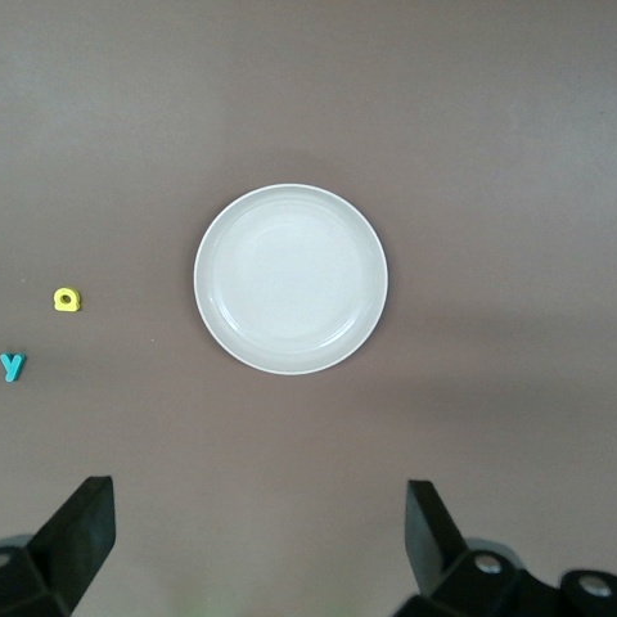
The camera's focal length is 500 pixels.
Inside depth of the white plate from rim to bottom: 1.9 centimeters
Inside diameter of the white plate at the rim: 18.7 centimeters
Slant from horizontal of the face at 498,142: 0 deg
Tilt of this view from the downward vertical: 12 deg
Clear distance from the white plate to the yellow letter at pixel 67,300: 13.0 centimeters
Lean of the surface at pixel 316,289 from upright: 89 deg
